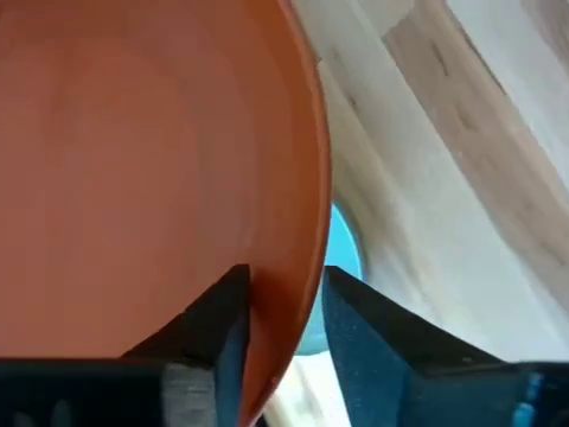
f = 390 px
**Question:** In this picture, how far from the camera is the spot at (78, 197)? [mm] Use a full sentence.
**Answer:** The z-distance from the camera to the spot at (78, 197) is 131 mm.

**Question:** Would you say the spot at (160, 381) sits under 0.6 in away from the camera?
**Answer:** No.

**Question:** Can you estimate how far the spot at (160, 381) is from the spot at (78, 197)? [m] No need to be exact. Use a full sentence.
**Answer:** The distance separating the spot at (78, 197) and the spot at (160, 381) is roughly 0.12 m.

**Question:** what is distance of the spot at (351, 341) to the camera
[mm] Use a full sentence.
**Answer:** Looking through the camera, the spot at (351, 341) is about 84 mm away.

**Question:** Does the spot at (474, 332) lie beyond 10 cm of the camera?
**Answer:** Yes.

